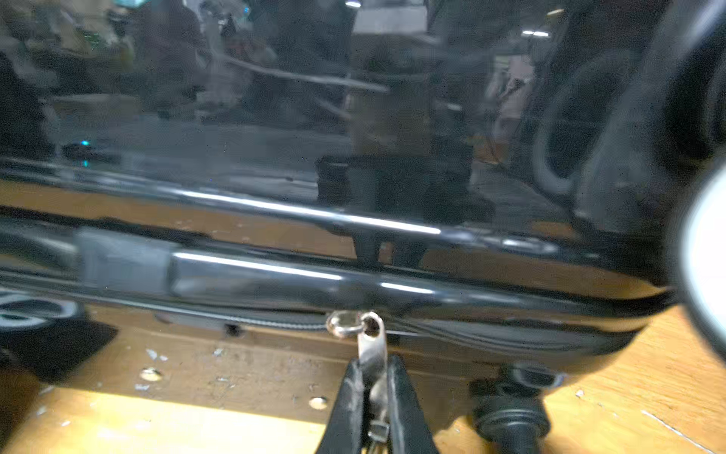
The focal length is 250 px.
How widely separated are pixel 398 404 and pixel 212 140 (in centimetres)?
8.8

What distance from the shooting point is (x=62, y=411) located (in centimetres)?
15.4

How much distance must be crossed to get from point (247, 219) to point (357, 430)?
6.5 centimetres

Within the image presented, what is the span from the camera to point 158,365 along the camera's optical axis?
0.436 feet

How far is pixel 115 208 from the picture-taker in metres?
0.084

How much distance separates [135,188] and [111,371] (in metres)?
0.126

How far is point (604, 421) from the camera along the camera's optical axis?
19.0cm

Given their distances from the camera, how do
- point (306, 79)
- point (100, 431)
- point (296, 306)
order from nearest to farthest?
point (306, 79)
point (296, 306)
point (100, 431)

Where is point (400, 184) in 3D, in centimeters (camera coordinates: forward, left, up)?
(8.0, -1.1, 1.2)

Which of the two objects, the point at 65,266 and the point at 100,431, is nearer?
the point at 65,266

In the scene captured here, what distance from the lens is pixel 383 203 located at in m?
0.082

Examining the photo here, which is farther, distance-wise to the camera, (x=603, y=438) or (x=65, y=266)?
(x=603, y=438)

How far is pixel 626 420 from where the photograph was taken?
0.192m

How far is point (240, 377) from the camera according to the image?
136 mm

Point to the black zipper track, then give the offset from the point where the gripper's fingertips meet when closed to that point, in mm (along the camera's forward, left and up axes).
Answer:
(283, 324), offset (3, 32, 15)

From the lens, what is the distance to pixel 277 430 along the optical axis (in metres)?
0.157

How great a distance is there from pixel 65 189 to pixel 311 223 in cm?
7.8

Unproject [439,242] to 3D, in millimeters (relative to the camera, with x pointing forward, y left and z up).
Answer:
(83, -25, -5)
